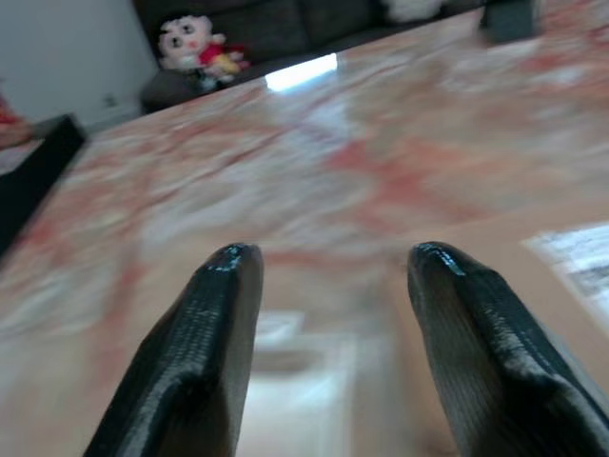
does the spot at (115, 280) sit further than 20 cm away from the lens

yes

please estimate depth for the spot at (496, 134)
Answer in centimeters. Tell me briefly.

The range from the camera to the spot at (496, 134) is 35.3 cm.

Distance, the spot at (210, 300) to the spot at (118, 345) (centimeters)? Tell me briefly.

The distance separating the spot at (210, 300) and the spot at (118, 345) is roughly 23.1 cm.

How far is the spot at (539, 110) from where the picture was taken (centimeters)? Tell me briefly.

The spot at (539, 110) sits 36.8 cm from the camera.

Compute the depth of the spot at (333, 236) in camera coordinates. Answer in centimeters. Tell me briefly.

Looking through the camera, the spot at (333, 236) is about 29.1 cm away.

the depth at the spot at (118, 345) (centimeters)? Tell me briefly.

The camera sees the spot at (118, 345) at a depth of 26.0 cm.

